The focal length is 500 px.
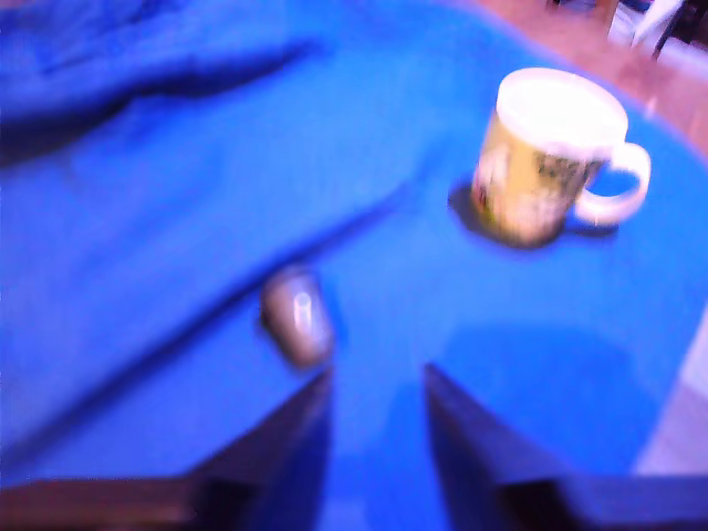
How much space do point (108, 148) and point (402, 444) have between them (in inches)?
10.61

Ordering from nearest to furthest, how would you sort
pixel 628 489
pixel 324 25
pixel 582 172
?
pixel 628 489 → pixel 582 172 → pixel 324 25

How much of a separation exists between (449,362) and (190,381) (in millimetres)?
136

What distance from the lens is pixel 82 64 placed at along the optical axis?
34.2 centimetres

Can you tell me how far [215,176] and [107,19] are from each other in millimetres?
186

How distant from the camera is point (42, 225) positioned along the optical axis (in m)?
0.296

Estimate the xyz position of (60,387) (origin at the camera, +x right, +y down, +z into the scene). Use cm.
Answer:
(-13.4, 5.3, 22.7)

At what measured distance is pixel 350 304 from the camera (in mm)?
291

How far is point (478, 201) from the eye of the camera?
1.168 ft

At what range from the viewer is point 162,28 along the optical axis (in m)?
0.386

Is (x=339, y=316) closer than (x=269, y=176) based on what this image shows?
Yes

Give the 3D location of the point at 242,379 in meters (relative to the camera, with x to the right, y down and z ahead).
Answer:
(-0.058, 0.056, 0.252)

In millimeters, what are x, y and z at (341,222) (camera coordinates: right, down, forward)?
(-10, -30, 314)

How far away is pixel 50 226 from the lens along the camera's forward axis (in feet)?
0.971

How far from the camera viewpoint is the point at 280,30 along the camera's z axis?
0.414 m

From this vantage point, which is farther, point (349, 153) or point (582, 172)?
point (349, 153)

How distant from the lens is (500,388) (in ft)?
0.882

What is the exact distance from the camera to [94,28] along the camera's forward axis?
0.399 meters

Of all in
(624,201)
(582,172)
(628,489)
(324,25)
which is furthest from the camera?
(324,25)

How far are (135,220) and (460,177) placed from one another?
0.229 meters

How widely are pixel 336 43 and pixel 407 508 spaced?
15.50 inches

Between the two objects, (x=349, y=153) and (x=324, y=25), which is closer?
(x=349, y=153)

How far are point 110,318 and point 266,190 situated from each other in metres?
0.129
